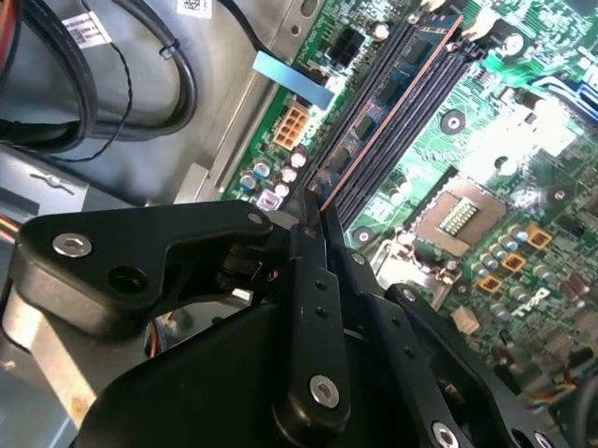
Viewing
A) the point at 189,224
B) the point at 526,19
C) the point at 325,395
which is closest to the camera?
the point at 325,395

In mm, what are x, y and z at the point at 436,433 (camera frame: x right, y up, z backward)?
(24, -36, -63)

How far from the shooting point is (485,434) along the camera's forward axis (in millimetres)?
79

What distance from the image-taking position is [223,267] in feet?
0.345

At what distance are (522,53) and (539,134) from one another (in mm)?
41

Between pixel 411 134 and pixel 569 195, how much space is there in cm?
9.8

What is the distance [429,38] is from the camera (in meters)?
0.141

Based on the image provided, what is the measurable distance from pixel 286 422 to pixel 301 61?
150 millimetres

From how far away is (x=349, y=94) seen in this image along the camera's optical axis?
0.169 meters

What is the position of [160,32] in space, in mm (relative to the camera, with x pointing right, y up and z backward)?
(-61, 84, -161)

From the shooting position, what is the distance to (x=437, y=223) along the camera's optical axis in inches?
8.06

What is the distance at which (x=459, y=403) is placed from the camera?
90 mm

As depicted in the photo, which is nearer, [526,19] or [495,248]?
[526,19]

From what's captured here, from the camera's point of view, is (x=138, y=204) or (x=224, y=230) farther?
(x=138, y=204)

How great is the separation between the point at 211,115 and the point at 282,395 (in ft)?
0.529

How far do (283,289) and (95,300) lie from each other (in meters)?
0.045

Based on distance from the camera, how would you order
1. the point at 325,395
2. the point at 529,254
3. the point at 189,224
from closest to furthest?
the point at 325,395
the point at 189,224
the point at 529,254

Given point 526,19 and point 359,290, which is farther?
point 526,19

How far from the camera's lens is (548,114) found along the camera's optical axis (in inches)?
6.89

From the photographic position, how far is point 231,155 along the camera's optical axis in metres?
0.198

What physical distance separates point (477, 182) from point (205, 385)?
179 millimetres

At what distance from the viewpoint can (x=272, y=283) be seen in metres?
0.108

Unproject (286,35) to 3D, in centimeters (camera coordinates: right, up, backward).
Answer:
(-0.5, 8.7, -17.0)
